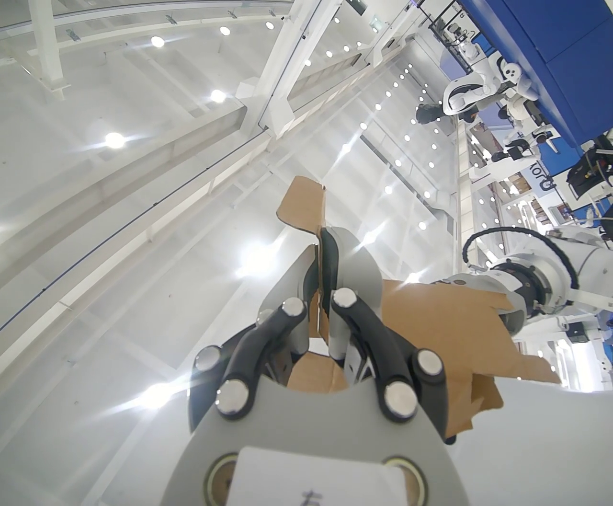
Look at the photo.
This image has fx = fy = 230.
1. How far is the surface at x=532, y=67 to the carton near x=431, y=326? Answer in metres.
Around 0.949 metres.
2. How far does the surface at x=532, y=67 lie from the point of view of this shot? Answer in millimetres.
Around 635 millimetres.
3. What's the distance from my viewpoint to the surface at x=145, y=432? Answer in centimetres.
Around 251.7 centimetres.
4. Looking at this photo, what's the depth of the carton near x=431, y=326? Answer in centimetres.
Around 14.4 centimetres.
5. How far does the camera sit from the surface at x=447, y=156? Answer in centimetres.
Around 664.9 centimetres.
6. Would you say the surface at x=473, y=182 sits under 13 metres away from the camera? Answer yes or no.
Yes.
